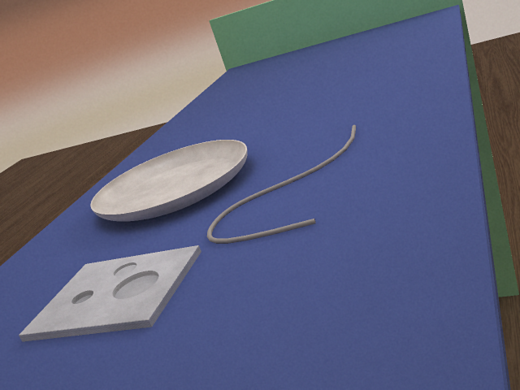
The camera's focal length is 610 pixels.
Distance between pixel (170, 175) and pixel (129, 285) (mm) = 349 mm
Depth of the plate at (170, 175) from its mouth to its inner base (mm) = 23 mm
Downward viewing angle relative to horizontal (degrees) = 21 deg
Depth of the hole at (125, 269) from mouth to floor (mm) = 3 mm
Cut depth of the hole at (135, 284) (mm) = 6 mm
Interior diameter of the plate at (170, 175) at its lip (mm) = 248 mm
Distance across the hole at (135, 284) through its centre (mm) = 54 mm
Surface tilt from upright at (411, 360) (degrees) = 90 deg
